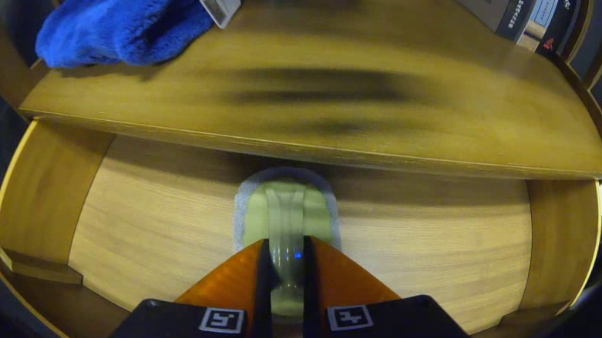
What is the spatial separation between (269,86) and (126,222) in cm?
18.8

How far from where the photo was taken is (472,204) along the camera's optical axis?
0.647ft

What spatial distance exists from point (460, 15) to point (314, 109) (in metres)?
0.27

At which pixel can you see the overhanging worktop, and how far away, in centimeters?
[326, 88], 12.0 centimeters

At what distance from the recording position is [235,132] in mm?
106

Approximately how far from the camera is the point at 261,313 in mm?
72

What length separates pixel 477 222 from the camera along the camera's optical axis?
189 mm

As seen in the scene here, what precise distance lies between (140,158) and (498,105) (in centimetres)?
30.3

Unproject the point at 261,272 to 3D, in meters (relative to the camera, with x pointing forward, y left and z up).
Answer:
(0.103, 0.017, -0.054)

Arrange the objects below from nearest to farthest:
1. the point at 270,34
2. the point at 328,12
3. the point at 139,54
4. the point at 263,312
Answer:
1. the point at 263,312
2. the point at 139,54
3. the point at 270,34
4. the point at 328,12

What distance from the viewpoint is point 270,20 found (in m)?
0.16

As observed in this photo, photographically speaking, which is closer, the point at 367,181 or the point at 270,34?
the point at 270,34

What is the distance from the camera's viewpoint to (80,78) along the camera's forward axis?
12.3 centimetres

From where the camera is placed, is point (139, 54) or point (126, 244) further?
point (126, 244)

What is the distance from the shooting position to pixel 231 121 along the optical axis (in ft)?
0.36

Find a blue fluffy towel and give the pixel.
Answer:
(149, 3)

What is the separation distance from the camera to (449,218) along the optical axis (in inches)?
7.52

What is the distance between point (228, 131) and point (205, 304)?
0.08m

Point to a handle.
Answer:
(287, 227)

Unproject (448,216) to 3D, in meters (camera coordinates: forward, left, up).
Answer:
(0.192, -0.130, -0.051)
